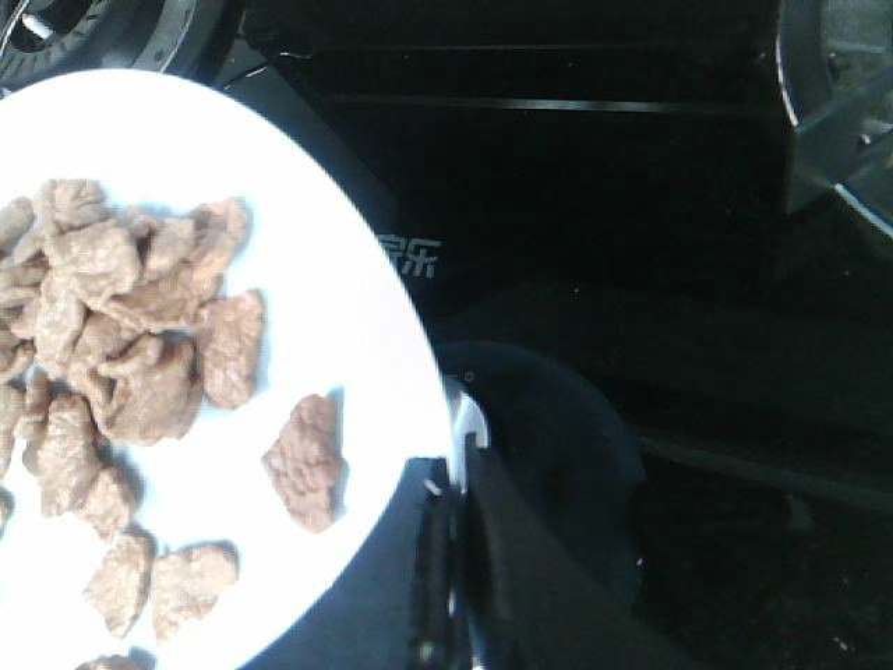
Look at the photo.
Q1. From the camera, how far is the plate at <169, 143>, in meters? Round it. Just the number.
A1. 0.13

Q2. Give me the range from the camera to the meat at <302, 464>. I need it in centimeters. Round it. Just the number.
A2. 13

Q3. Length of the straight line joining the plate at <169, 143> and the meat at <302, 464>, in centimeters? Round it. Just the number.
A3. 6

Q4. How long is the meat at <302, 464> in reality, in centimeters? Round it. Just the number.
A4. 2

